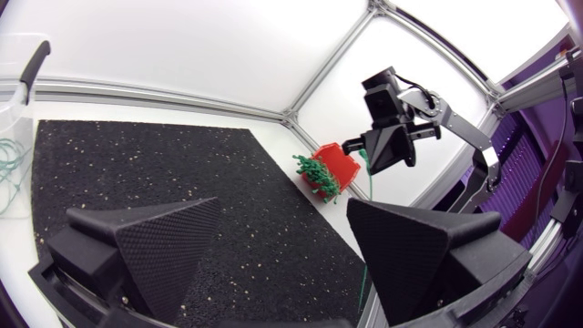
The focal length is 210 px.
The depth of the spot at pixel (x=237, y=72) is 624 mm.
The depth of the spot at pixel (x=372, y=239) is 76 mm.
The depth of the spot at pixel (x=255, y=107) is 819 mm.
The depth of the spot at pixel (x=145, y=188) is 267 mm.
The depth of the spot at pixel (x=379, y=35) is 779 mm.
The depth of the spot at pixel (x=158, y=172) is 308 mm.
